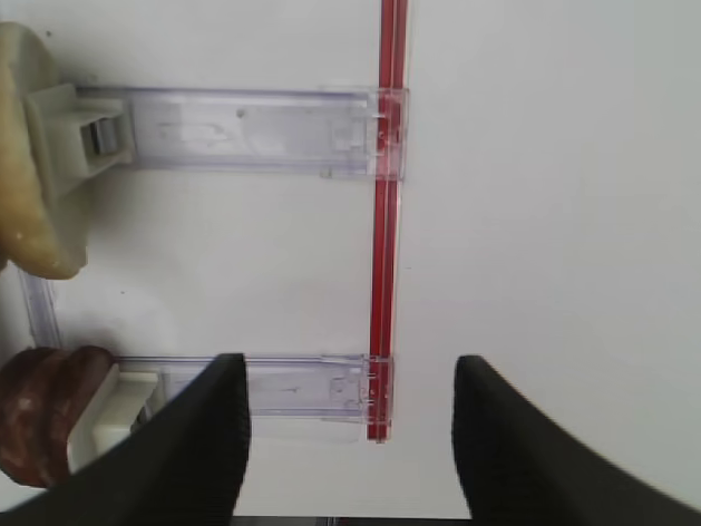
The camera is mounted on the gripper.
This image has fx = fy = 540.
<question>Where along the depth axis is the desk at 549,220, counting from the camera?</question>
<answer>The desk at 549,220 sits about 24.9 centimetres away.</answer>
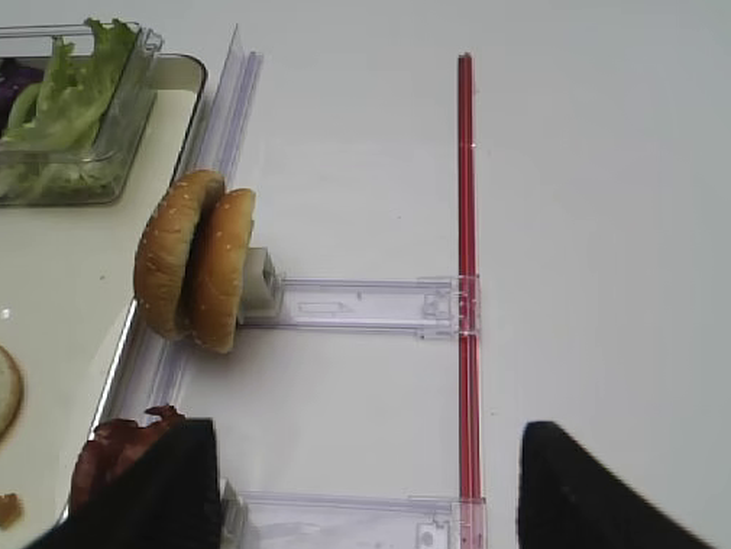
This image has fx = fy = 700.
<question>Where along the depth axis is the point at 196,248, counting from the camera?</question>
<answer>The point at 196,248 sits about 35.1 centimetres away.</answer>
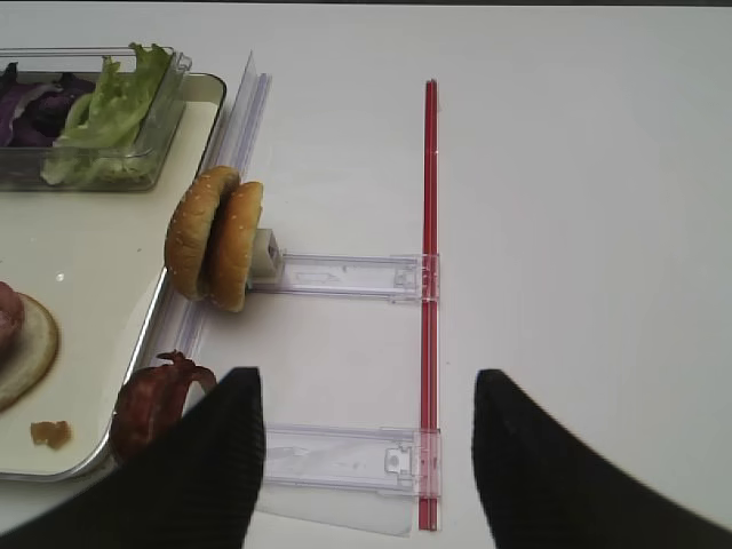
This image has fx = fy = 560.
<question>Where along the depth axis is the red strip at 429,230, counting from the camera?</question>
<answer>The red strip at 429,230 sits about 43.2 centimetres away.</answer>
